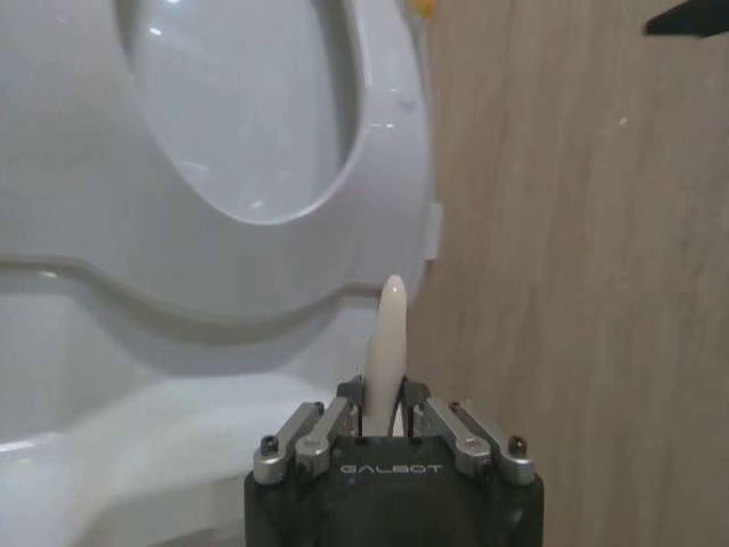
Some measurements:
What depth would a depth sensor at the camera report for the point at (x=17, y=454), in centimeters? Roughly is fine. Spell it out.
twenty-three centimetres
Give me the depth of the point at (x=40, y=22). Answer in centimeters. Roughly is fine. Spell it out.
twenty-two centimetres
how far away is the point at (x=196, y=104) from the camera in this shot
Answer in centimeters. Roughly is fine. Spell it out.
thirty-three centimetres
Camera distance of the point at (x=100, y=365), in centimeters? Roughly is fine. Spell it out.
twenty-six centimetres
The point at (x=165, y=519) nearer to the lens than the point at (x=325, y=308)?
yes
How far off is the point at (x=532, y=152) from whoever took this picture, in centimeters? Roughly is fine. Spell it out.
sixty-five centimetres
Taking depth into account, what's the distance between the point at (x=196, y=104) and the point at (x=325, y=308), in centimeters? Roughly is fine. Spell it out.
eighteen centimetres
